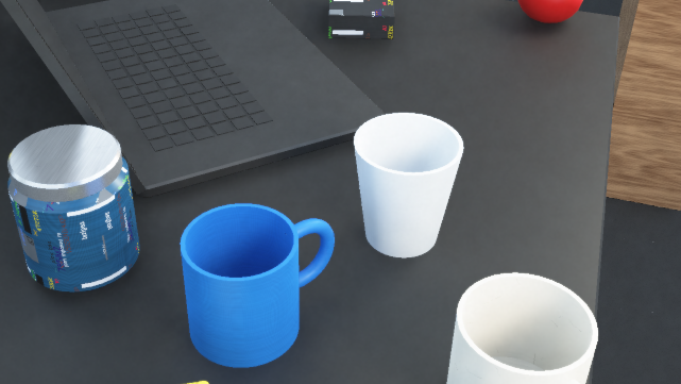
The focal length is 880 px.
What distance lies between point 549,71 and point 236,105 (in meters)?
0.328

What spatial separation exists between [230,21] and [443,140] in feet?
1.235

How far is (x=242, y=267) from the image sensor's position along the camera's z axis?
0.631 meters

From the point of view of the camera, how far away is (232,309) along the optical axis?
0.554 meters

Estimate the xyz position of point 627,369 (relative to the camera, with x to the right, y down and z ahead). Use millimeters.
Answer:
(530, 328, 1640)

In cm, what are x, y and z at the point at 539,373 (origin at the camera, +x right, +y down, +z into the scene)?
(10.9, 10.0, 48.8)

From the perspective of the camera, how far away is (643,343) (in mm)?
1693

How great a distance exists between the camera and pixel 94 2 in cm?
100.9

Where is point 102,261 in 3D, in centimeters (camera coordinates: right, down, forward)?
(-16.8, 4.9, 62.4)

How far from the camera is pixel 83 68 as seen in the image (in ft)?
2.844

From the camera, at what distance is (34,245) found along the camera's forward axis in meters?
0.611

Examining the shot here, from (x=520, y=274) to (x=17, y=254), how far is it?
0.375 m

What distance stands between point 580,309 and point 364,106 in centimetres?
34.8

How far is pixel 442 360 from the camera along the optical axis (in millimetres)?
597

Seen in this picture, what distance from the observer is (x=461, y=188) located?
747mm

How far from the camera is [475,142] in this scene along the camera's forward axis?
803 mm
